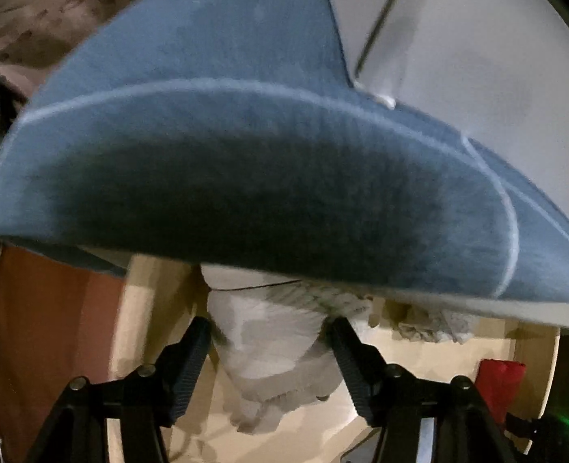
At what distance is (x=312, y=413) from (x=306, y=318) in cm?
10.2

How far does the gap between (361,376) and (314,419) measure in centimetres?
11.7

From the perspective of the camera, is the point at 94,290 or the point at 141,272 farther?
the point at 94,290

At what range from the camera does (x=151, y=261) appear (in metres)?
0.094

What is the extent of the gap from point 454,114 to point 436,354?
0.210 m

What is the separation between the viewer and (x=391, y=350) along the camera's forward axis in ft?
0.555

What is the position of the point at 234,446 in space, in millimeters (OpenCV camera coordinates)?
(-33, 153, 127)

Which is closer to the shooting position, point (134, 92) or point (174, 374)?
point (134, 92)

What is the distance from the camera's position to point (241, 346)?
0.100 m

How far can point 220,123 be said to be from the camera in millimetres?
35

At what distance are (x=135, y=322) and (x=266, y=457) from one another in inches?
5.71

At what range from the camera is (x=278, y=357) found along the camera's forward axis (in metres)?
0.100

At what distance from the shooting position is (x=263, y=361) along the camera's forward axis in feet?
0.327

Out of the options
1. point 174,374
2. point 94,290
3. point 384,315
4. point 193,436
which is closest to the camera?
point 174,374

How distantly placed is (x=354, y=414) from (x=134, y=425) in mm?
170

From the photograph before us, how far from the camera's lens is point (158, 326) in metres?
0.098

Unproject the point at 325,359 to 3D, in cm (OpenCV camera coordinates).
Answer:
(2.0, 5.9, 10.3)

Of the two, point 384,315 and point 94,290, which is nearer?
point 384,315

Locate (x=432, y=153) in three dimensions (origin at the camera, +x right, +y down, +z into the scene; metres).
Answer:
(0.029, -0.016, 0.041)

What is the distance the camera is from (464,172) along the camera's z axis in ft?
0.134

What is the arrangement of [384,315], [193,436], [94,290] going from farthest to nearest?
[94,290] > [384,315] > [193,436]

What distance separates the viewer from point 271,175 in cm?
3.4

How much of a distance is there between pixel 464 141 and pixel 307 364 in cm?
10.5
